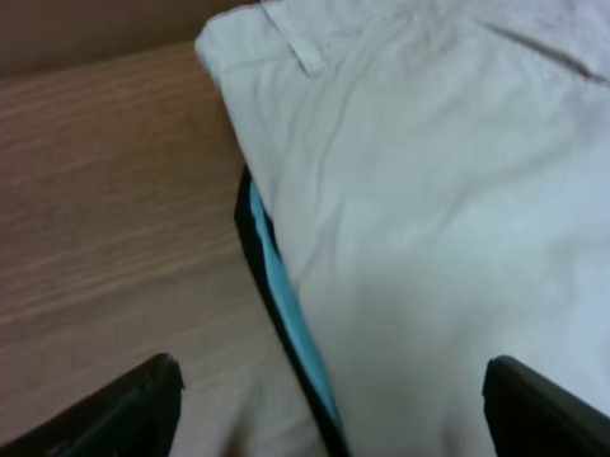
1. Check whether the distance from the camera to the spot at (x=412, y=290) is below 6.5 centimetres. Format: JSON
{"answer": false}
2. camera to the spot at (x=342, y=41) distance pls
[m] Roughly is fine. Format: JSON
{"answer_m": 0.23}
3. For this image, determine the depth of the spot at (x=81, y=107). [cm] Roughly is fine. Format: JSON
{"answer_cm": 26}
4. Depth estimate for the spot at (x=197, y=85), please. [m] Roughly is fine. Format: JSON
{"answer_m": 0.27}
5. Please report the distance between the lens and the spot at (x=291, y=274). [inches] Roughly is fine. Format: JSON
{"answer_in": 7}
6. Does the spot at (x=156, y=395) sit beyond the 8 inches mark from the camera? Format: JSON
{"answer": false}
